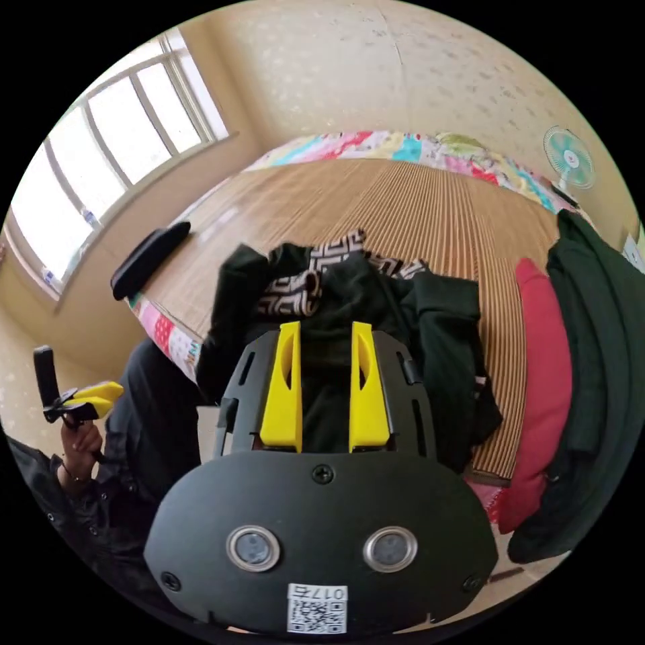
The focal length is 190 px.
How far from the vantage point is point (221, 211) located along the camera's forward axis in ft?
1.755

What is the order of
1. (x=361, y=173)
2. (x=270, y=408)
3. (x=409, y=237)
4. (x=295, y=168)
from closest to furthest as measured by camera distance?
(x=270, y=408) < (x=409, y=237) < (x=361, y=173) < (x=295, y=168)

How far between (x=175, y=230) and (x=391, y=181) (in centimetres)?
70.2

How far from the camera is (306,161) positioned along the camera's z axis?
0.638 m

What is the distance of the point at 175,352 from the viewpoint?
277 mm

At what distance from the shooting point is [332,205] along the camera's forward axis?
37.7 centimetres

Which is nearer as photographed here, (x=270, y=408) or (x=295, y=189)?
(x=270, y=408)

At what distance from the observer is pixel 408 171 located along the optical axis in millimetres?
433

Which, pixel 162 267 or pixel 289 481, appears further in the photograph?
pixel 162 267

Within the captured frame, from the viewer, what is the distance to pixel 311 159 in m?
0.641

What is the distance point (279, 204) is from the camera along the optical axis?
43.8cm

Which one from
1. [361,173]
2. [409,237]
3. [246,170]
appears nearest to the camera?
[409,237]

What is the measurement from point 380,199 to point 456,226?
18.1 centimetres

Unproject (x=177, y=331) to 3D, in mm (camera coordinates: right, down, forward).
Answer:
(-268, 5, 289)

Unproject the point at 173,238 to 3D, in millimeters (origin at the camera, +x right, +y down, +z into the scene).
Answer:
(-512, -311, 481)

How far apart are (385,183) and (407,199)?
0.102 metres

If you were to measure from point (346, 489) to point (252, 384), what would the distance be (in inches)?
2.19

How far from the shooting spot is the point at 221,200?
0.611m

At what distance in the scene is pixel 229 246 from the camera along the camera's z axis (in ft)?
1.266

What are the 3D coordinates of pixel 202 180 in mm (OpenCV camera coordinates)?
(-863, -1070, 940)

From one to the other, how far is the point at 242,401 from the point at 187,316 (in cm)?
32.0

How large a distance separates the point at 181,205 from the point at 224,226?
977mm
